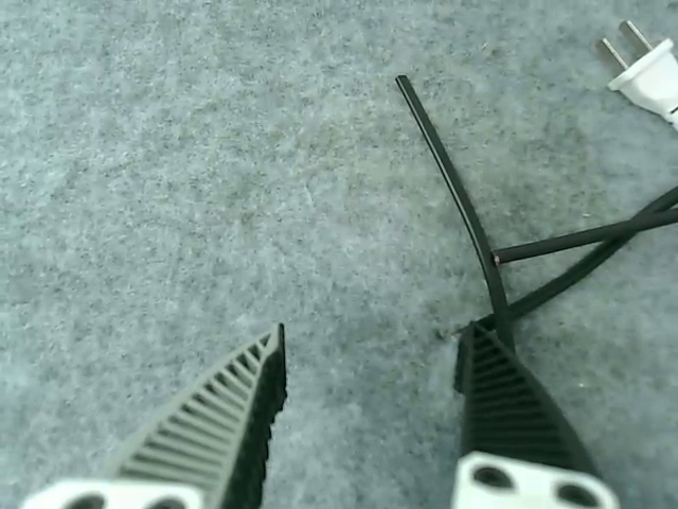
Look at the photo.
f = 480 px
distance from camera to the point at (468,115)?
19.4 centimeters.
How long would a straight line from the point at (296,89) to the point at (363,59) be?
3.2 centimeters.
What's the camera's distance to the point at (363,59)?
20.5 centimeters.
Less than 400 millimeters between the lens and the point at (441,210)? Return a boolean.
True
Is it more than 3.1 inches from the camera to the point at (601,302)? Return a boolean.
True
